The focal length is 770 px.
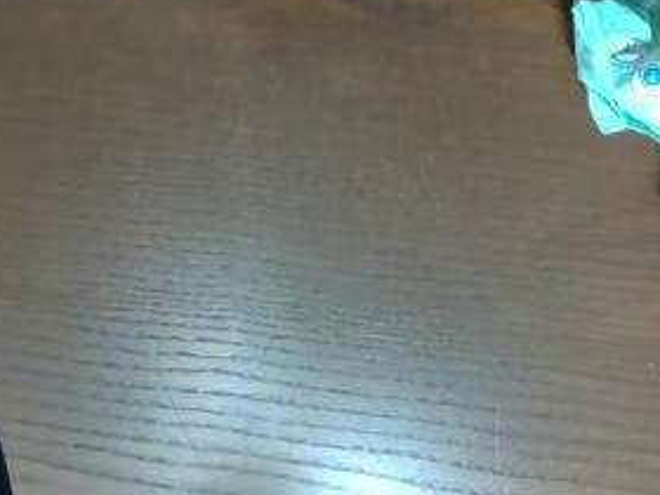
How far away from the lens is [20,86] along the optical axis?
270 millimetres

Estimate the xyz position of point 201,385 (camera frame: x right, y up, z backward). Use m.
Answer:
(-0.047, -0.051, -0.290)

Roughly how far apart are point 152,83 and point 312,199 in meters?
0.07

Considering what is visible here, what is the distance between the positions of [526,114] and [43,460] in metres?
0.22

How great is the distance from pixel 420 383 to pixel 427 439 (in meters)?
0.02

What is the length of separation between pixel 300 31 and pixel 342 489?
0.560ft

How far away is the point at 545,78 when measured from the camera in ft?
0.88

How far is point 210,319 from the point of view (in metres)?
0.28

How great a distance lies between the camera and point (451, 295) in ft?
0.93

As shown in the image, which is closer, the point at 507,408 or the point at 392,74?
the point at 392,74

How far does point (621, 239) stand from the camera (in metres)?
0.28

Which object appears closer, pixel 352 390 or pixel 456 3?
pixel 456 3

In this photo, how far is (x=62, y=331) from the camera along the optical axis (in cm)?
28.6

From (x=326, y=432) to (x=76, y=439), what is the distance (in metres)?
0.09

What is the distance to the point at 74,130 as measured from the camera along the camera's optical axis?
273 millimetres

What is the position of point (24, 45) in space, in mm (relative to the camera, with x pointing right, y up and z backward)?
(-106, 70, -268)

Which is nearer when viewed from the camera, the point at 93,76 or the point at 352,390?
the point at 93,76

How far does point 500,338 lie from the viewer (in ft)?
0.94

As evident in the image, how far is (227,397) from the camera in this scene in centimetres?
29.0

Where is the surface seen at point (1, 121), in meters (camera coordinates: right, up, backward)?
(-0.115, 0.045, -0.273)

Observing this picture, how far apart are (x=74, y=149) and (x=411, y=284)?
0.426 feet
